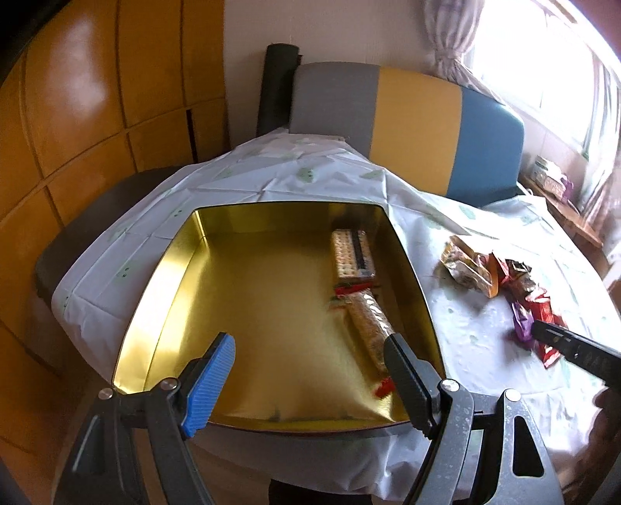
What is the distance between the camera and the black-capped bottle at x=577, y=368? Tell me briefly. This photo doesn't show any black-capped bottle.
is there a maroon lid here No.
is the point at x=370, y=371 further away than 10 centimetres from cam Yes.
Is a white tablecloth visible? Yes.
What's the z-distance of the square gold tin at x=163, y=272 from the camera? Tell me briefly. Roughly 24 centimetres from the viewpoint.
